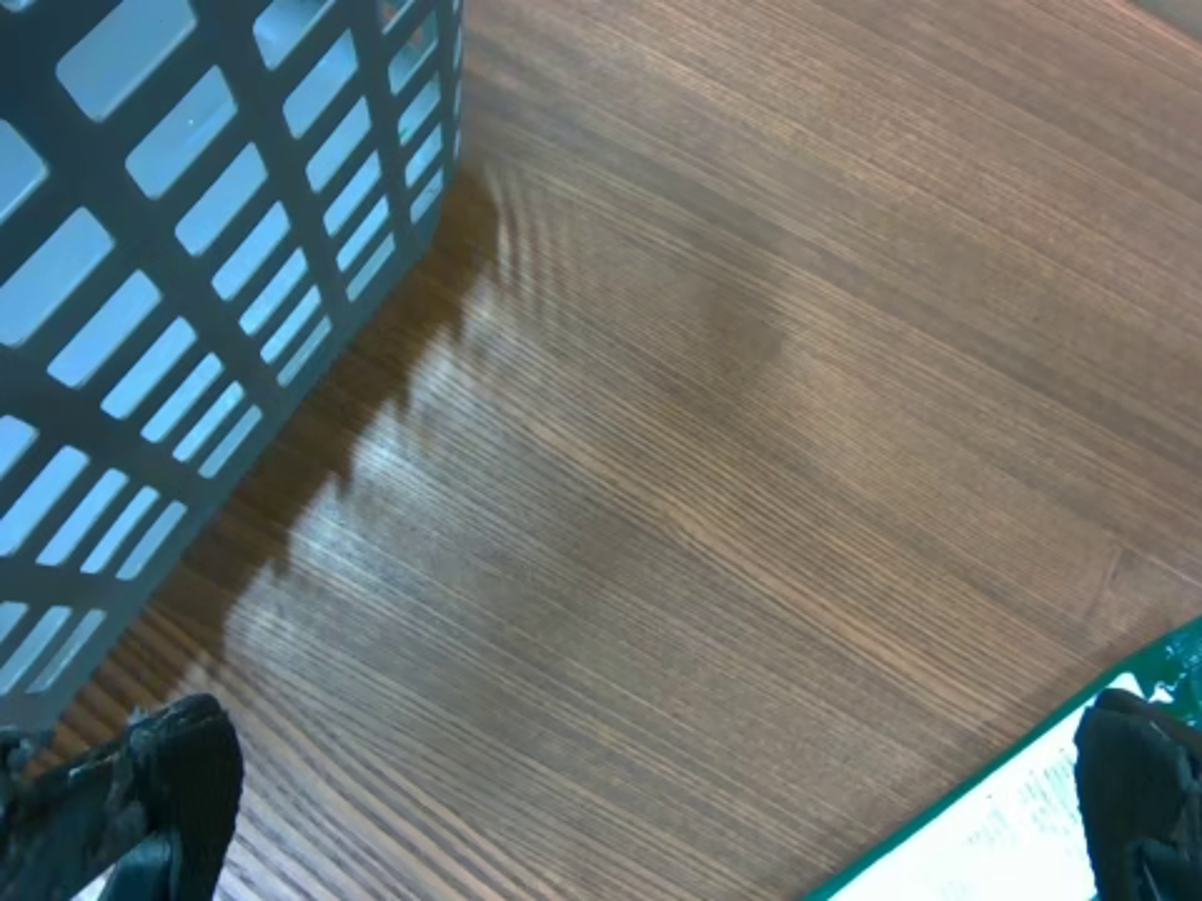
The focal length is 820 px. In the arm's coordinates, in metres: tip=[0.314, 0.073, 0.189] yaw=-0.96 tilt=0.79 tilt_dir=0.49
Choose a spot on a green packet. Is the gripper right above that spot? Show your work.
Green packet: at (992, 847)
Where the gripper would land: (592, 733)
Gap right in the image ≈ 0.145 m
Gap up in the image ≈ -0.038 m
Image right, in the arm's axes = (cos(yaw), sin(yaw)) = (cos(-0.96), sin(-0.96)) = (0.574, -0.819)
Image up, in the arm's axes = (-sin(yaw), cos(yaw)) = (0.819, 0.574)
Move = gap right × image right + gap up × image up = 0.145 × (0.574, -0.819) + (-0.038) × (0.819, 0.574) = (0.052, -0.141) m
New position = tip + move = (0.314, 0.073) + (0.052, -0.141) = (0.366, -0.068) m
Length of the move = √(0.052² + (-0.141)²) = 0.150 m
Lined up (within 0.02 m)? 0.150 ≥ 0.02, so no
